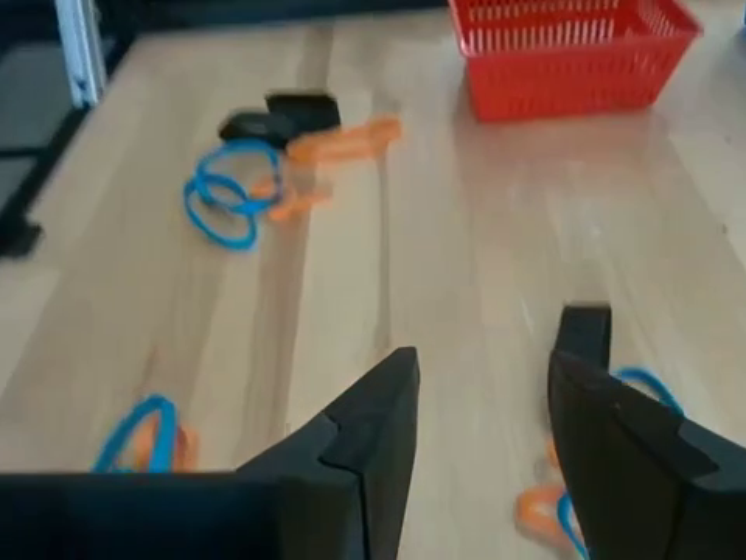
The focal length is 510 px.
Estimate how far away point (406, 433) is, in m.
0.090
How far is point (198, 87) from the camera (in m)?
0.407
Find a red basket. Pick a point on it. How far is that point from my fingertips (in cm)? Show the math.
Where the fingertips would meet: pixel (487, 368), depth ≈ 10.9 cm
Red basket: pixel (568, 55), depth ≈ 31.4 cm
Ahead = object depth − fingertip depth = 31.4 − 10.9 = 20.5 cm
Right of the fingertips ≈ 7.0 cm
Down from the fingertips ≈ -16.0 cm
Distance = √(ahead² + right² + down²) = √(20.5² + 7.0² + (-16.0)²) = 26.9 cm
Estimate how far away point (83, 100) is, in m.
0.401
